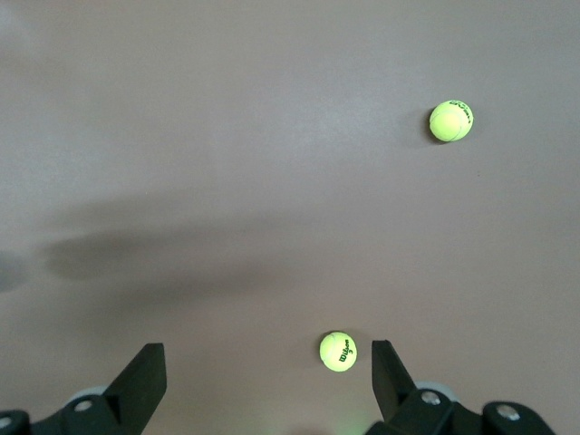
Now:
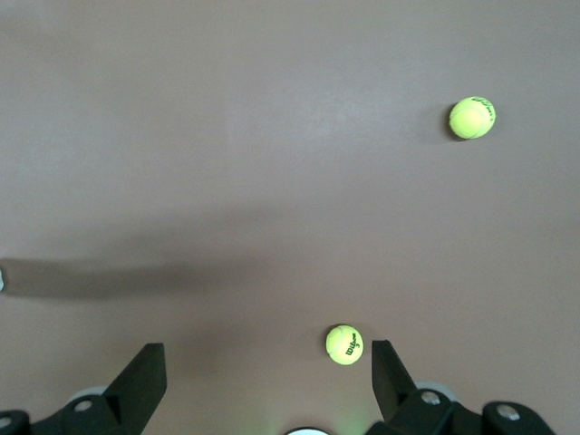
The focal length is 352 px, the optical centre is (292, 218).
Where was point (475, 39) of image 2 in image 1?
[450, 44]
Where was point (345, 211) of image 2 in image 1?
[332, 218]
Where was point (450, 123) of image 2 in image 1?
[430, 127]
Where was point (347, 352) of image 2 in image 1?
[340, 359]
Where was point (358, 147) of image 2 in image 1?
[341, 154]
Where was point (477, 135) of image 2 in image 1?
[457, 137]
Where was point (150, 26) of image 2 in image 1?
[133, 47]
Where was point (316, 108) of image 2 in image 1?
[298, 118]
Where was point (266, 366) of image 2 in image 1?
[262, 376]
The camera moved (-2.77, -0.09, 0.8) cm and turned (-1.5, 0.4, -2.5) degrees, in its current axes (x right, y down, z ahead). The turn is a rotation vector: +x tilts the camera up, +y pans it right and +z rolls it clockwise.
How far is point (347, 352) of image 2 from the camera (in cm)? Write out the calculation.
Match in image 1: (340, 359)
Lens distortion: small
With the camera's turn undone = (340, 359) rotated by (1.5, -0.4, 2.5) degrees = (331, 350)
Parallax in x = 331 − 347 = -16 px
Pixels from centre = 331 − 292 = 39 px
Depth = (focal length × move right − pixels from centre × move ahead) / parallax = (352 × (-2.77) − 39 × 0.8) / (-16) = (-975.04 − 31.2) / (-16) = -1006.24 / (-16) = 62.9 cm
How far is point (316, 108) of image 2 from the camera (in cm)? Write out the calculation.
Match in image 1: (298, 118)
Lens distortion: small
With the camera's turn undone = (298, 118) rotated by (1.5, -0.4, 2.5) degrees = (300, 108)
Parallax in x = 300 − 316 = -16 px
Pixels from centre = 300 − 292 = 8 px
Depth = (focal length × move right − pixels from centre × move ahead) / parallax = (352 × (-2.77) − 8 × 0.8) / (-16) = (-975.04 − 6.4) / (-16) = -981.44 / (-16) = 61.3 cm
